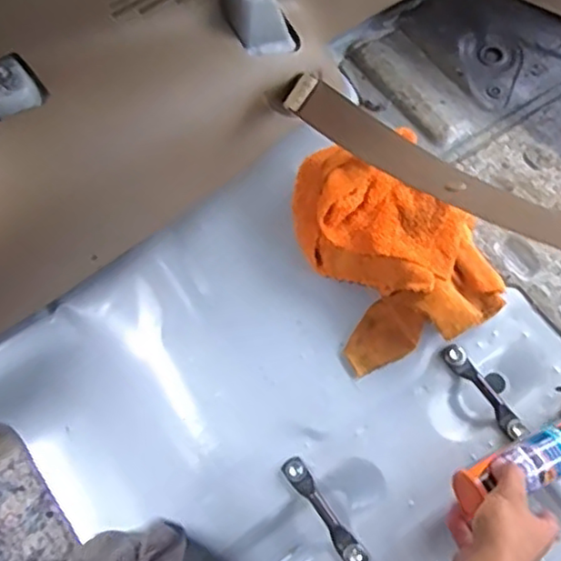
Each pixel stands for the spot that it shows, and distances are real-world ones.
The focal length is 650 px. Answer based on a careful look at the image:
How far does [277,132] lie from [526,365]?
40.0 cm

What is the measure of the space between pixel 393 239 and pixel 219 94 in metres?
0.263

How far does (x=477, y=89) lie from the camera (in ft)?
2.892

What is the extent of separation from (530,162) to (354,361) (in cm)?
35.1

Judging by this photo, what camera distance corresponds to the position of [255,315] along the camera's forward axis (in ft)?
2.417

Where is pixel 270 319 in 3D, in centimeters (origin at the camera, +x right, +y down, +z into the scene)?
(-1.1, 4.4, 73.5)

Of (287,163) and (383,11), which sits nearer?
(287,163)

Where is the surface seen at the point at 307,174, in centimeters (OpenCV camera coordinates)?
(3.1, -12.2, 75.3)

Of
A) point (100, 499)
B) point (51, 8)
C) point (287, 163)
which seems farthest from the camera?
point (287, 163)

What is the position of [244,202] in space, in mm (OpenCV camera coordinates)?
(-43, -93, 777)

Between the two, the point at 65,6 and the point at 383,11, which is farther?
the point at 383,11

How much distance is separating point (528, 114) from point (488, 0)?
19.7 centimetres

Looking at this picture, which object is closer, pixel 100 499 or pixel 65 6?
pixel 65 6

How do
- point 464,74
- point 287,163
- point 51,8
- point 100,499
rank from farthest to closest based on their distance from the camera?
point 464,74 > point 287,163 > point 100,499 > point 51,8

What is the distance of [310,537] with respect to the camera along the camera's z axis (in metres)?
0.656

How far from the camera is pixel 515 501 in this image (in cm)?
56.1

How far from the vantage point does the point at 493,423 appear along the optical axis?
695 millimetres

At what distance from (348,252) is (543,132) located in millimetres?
326

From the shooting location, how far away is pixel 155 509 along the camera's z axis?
68.6 cm

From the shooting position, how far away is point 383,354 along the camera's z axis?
2.346 ft

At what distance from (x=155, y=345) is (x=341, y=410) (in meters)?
0.218

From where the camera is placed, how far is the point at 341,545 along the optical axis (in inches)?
25.13

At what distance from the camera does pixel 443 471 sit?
66.8 cm
